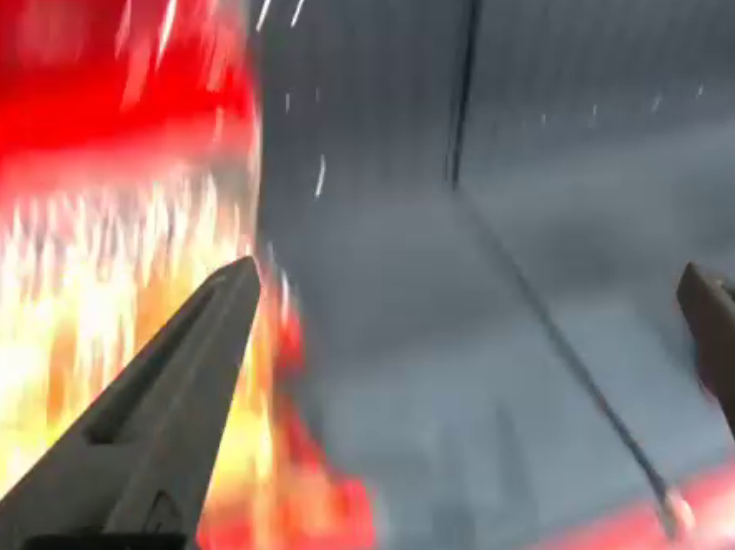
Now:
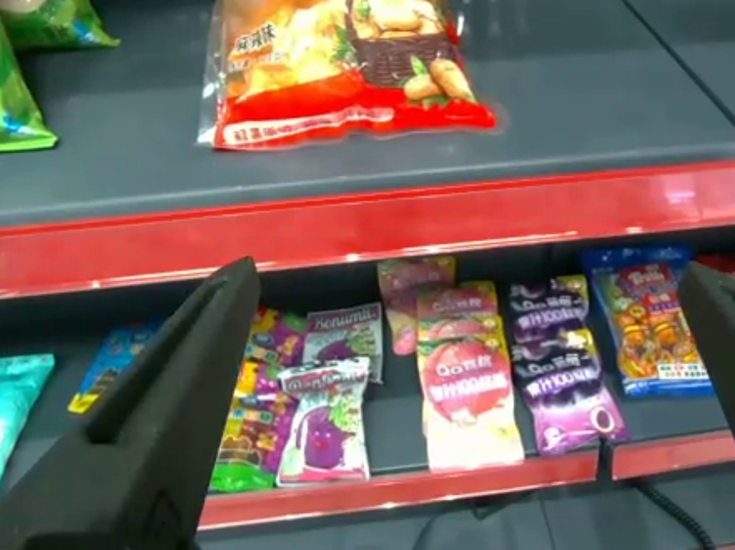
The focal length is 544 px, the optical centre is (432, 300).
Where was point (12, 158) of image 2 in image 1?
out of view
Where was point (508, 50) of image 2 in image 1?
[358, 355]
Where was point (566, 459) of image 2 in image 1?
out of view
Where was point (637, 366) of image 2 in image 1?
hidden
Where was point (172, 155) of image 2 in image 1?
out of view
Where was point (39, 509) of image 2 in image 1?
on the gripper
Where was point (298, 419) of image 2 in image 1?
out of view
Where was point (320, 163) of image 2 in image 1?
out of view
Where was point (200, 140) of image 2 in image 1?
out of view
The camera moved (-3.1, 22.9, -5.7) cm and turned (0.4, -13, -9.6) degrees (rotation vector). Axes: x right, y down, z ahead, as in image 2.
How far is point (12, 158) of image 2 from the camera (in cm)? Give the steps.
In image 1: out of view, so can't triangulate
Depth by eye ≈ 33.8 cm
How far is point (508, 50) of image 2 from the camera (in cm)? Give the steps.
In image 1: (358, 355)
Lens distortion: small
With the camera's turn undone = (358, 355) rotated by (-0.4, 13, 9.6) degrees = (473, 356)
Disparity in y = 356 − 50 = 306 px
Pixels from centre = 356 − 300 = 56 px
Depth = (focal length × move down − pixels from centre × move ahead) / disparity = (544 × 22.9 − 56 × (-5.7)) / 306 = (12457.6 − (-319.2)) / 306 = 12776.8 / 306 = 41.8 cm
